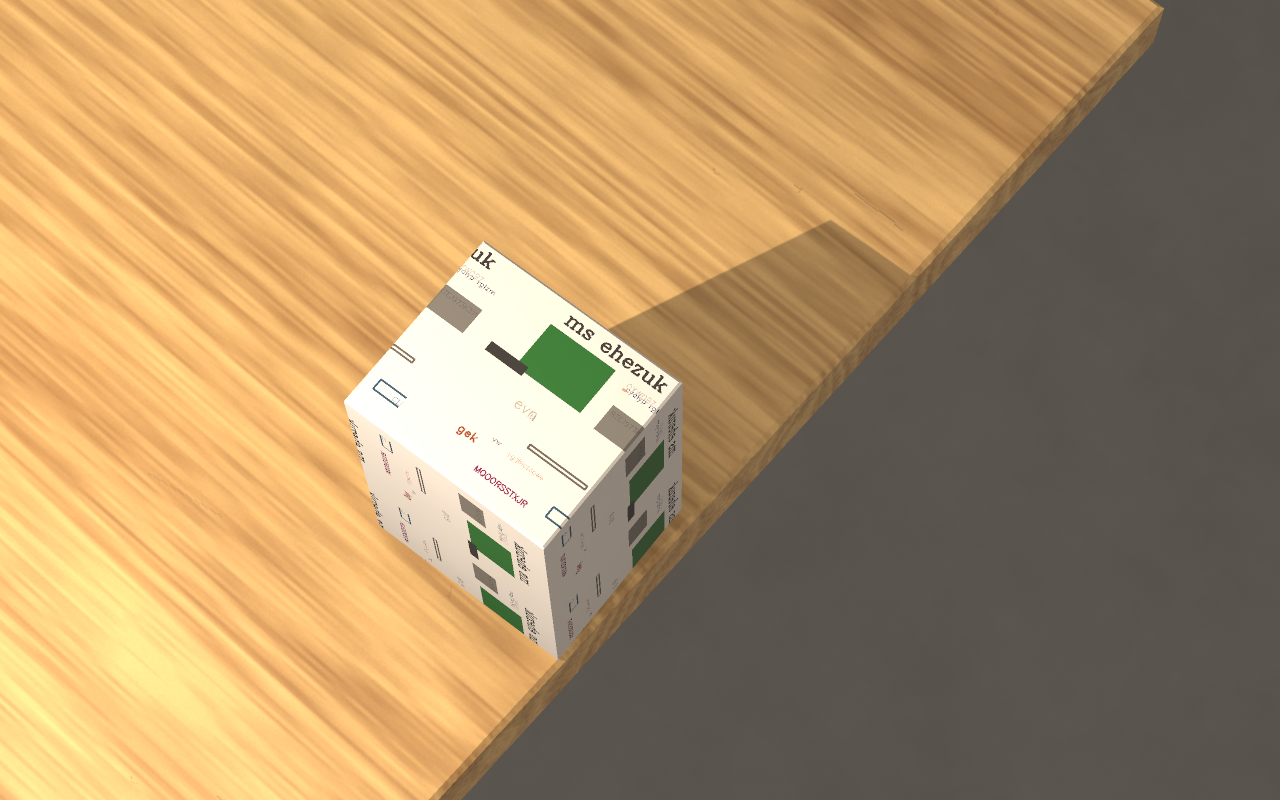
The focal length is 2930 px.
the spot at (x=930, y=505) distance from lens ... 1.77 m
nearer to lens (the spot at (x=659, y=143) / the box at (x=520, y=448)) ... the box at (x=520, y=448)
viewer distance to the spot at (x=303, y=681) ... 0.96 m
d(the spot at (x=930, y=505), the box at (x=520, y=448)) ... 0.92 m
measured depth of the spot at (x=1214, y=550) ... 1.75 m
